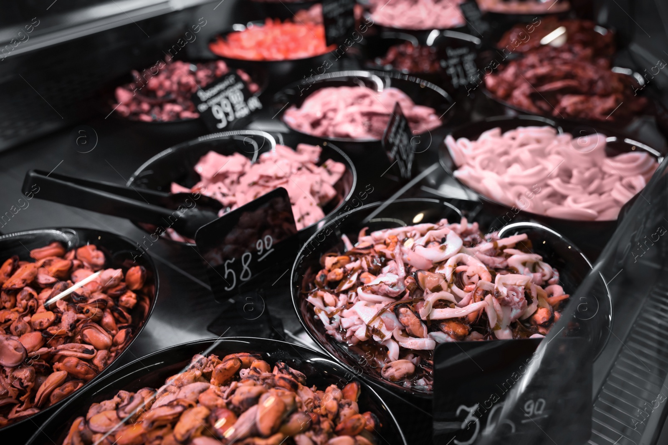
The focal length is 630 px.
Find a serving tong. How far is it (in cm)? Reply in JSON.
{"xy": [125, 201], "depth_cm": 59.8}
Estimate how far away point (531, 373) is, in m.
0.387
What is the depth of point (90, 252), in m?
0.595
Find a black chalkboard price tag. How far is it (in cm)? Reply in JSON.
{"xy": [247, 242], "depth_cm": 56.7}
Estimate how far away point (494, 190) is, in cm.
66.1
